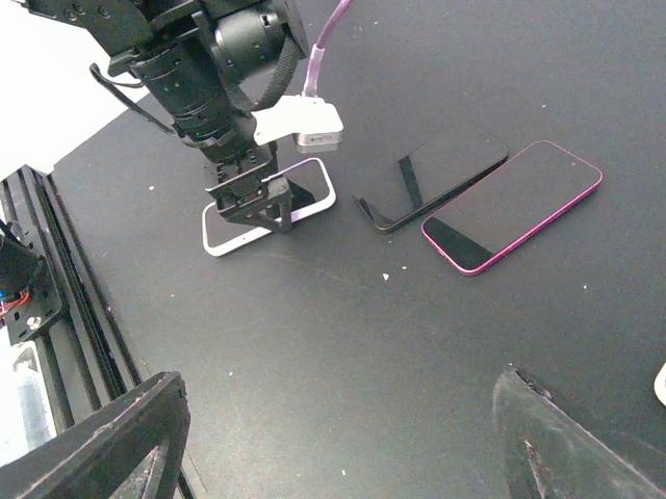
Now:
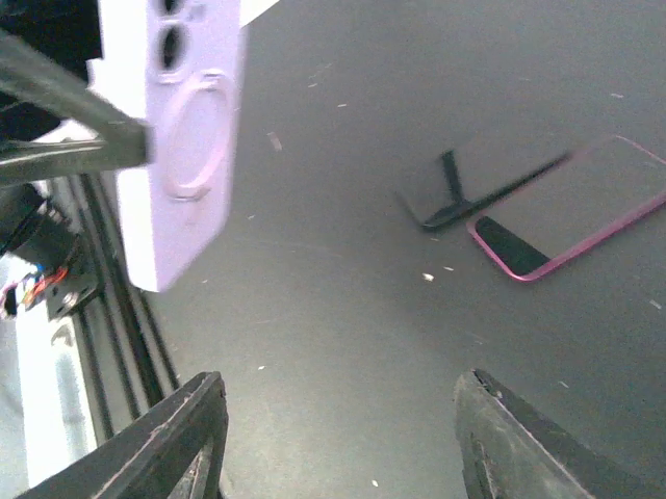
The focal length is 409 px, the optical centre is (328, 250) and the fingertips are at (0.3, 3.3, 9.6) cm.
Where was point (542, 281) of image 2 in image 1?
[486, 272]
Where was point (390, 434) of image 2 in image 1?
[358, 425]
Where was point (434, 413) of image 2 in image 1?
[398, 402]
